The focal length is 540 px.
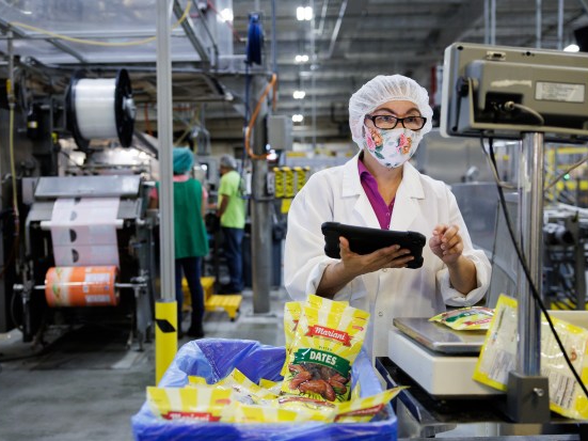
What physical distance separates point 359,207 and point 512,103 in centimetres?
82

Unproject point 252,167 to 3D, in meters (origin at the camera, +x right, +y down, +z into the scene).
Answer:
(-0.44, -0.56, 5.70)

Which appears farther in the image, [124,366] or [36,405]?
[124,366]

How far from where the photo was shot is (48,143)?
465 cm

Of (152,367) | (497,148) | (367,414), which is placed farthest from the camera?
(497,148)

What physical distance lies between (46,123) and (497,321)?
4.53 meters

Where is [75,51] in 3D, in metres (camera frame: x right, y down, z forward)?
(-2.04, -1.57, 5.02)

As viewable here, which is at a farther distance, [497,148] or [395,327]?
[497,148]

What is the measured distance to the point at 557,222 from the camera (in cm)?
457

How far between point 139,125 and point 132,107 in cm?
568

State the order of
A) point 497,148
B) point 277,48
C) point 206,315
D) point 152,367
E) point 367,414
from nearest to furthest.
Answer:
point 367,414, point 152,367, point 497,148, point 206,315, point 277,48

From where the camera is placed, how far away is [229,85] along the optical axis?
5744 mm

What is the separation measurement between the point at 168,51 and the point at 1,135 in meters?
2.24

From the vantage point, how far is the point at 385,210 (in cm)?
174

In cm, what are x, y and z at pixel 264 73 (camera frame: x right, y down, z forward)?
(-31, -151, 556)

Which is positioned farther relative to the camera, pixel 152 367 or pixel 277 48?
pixel 277 48

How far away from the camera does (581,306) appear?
4658mm

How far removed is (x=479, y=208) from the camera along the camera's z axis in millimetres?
4328

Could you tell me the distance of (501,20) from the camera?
10161 mm

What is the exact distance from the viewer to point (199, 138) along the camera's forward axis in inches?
431

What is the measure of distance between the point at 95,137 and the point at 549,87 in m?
4.24

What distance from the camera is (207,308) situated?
554cm

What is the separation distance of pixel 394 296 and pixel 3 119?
3.75 meters
